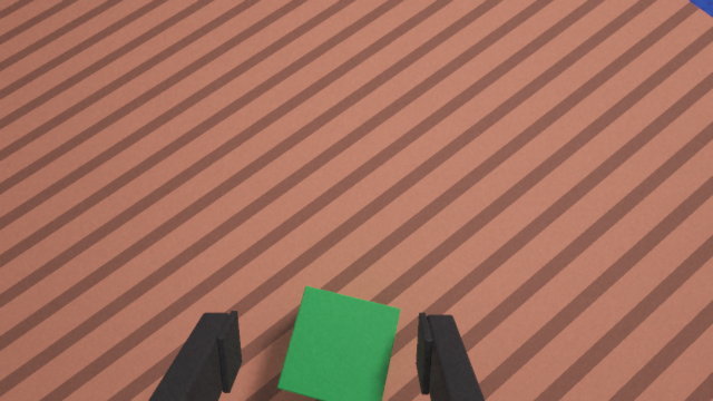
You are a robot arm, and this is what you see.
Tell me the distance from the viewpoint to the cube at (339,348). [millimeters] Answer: 155
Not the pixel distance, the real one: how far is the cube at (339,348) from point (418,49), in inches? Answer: 6.8
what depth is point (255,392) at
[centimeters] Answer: 18.7
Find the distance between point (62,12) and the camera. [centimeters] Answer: 26.4
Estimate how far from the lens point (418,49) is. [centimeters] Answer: 24.3
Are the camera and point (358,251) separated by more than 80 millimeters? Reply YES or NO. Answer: YES
